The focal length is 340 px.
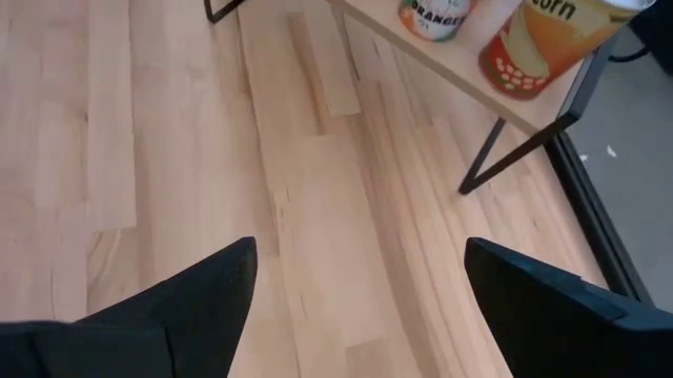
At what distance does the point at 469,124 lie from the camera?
47.4 centimetres

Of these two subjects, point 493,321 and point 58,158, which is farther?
point 58,158

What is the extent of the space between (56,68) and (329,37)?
33.8cm

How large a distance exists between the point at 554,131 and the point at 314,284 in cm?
26.5

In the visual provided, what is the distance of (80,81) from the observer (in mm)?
397

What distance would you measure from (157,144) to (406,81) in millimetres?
331

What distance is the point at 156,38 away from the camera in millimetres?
436

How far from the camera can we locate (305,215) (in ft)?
1.273

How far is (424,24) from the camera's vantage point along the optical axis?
300 millimetres

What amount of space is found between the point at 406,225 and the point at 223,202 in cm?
21.0

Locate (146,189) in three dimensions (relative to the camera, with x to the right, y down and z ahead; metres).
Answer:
(-0.199, -0.002, 0.367)

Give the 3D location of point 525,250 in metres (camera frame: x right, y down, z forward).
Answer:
(0.238, 0.073, 0.422)

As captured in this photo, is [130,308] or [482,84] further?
[482,84]

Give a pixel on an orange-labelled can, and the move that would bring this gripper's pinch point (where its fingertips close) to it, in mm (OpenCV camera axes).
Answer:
(531, 43), offset (141, -132, 151)

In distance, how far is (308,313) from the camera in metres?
0.353

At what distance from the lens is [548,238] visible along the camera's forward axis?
434 millimetres

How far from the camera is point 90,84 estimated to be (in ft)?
1.307

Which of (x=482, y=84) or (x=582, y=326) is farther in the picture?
(x=482, y=84)
